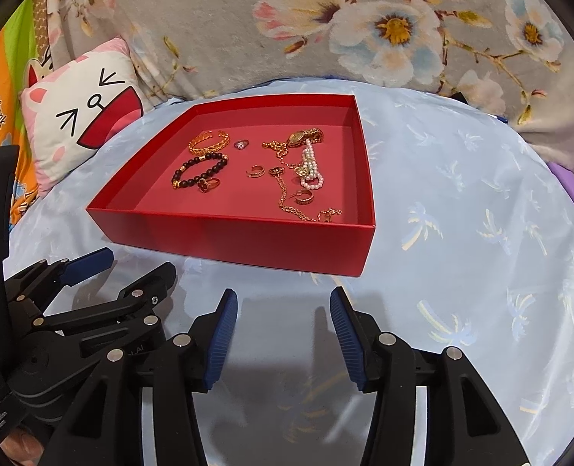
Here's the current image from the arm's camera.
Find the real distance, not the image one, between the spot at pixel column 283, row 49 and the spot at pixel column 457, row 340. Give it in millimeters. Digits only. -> 522
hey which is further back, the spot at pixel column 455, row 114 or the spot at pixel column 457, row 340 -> spot at pixel column 455, row 114
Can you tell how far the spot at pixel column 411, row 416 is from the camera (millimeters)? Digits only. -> 41
